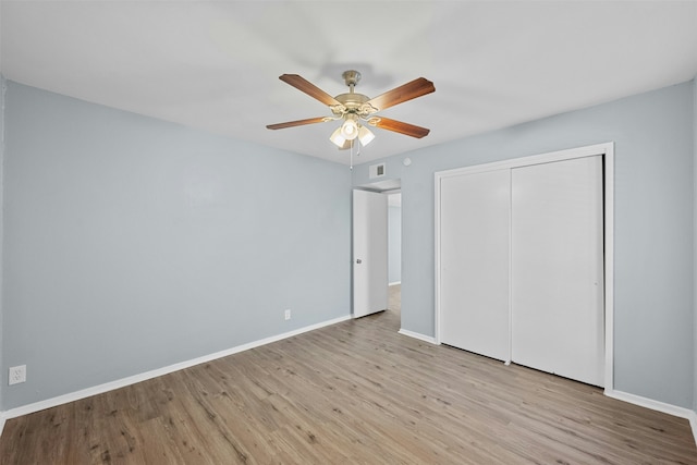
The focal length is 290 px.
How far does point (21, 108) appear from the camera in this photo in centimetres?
223

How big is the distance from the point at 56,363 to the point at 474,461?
3.19 metres

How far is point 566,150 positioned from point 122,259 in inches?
166

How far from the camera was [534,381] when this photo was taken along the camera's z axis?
2768mm

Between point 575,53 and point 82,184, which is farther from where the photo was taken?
point 82,184

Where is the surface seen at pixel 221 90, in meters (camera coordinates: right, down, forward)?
(-1.00, -1.12, 2.33)

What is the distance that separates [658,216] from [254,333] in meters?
4.07

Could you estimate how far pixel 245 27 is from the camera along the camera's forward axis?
1.62 metres

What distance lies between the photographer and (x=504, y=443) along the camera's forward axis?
1968 mm

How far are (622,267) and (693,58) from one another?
153cm

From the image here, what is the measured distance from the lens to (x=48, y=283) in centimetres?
234

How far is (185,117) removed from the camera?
284cm

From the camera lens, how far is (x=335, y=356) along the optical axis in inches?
131

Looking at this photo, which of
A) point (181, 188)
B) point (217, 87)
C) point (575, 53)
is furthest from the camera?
point (181, 188)

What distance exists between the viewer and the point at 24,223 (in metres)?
2.24

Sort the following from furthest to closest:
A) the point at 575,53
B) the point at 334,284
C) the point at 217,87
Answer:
the point at 334,284 → the point at 217,87 → the point at 575,53

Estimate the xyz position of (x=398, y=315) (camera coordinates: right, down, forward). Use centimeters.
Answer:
(84, 140, 496)

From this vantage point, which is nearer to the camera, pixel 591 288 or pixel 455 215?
pixel 591 288

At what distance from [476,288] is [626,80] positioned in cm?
223

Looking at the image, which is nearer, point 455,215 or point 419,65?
point 419,65

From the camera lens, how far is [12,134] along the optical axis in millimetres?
2203

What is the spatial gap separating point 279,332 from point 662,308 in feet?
12.4

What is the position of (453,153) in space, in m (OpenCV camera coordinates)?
(1.28, -0.97, 3.58)
